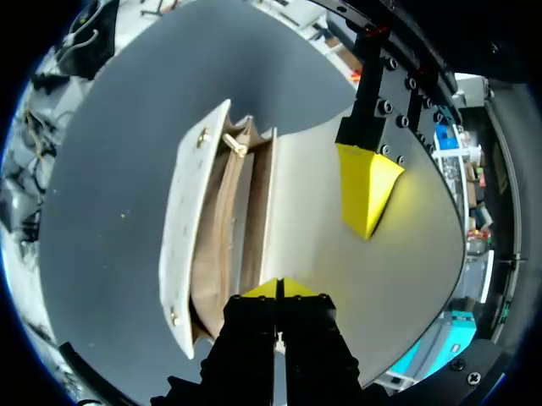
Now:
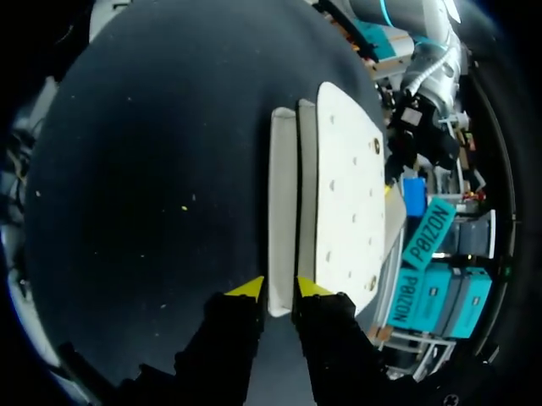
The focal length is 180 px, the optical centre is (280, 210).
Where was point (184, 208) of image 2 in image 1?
[122, 216]
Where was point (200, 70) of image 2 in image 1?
[144, 126]
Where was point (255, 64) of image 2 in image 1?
[189, 113]
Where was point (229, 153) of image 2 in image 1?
[152, 186]
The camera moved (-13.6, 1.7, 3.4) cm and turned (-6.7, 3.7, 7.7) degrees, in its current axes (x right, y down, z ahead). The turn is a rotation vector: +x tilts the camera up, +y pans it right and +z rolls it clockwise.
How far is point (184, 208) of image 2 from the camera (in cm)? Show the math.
Match in image 1: (122, 216)
Lens distortion: too large to triangulate
Depth by eye ≈ 11.3 cm
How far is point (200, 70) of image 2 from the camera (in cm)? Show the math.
Match in image 1: (144, 126)
Lens distortion: too large to triangulate
Depth by eye ≈ 11.0 cm
